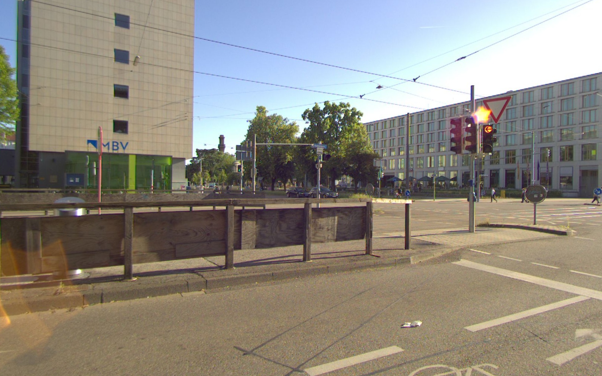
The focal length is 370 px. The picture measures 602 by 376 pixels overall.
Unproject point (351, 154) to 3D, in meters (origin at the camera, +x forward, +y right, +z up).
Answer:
(59.16, 8.10, 5.22)

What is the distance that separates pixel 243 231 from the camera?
5.95 metres

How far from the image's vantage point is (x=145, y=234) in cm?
524

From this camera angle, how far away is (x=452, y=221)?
14848 millimetres

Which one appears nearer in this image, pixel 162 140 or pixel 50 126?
pixel 50 126

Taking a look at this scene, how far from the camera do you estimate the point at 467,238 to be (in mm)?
9636

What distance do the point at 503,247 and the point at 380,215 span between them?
28.3 feet

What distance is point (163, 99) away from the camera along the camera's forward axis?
37.8m

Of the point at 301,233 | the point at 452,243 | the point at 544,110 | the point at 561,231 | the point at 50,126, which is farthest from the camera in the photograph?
the point at 544,110

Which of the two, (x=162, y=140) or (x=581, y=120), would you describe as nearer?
(x=162, y=140)

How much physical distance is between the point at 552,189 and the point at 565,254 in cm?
7326

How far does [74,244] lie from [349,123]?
2598 inches

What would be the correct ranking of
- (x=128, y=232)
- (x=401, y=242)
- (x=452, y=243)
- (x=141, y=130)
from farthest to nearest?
1. (x=141, y=130)
2. (x=452, y=243)
3. (x=401, y=242)
4. (x=128, y=232)

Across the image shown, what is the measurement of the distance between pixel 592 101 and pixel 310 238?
282 feet

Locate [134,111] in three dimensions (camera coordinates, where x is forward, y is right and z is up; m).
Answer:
(36.43, -16.48, 7.26)

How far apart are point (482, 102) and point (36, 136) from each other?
3595 cm

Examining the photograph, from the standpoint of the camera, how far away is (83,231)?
4.86 m

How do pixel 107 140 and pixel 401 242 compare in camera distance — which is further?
pixel 107 140

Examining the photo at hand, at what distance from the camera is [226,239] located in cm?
573

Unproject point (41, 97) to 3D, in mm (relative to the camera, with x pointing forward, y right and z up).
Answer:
(32691, -22914, 7684)

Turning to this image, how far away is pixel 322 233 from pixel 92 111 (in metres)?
35.2

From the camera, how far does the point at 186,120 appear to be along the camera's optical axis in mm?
38916

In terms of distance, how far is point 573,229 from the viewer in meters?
12.0
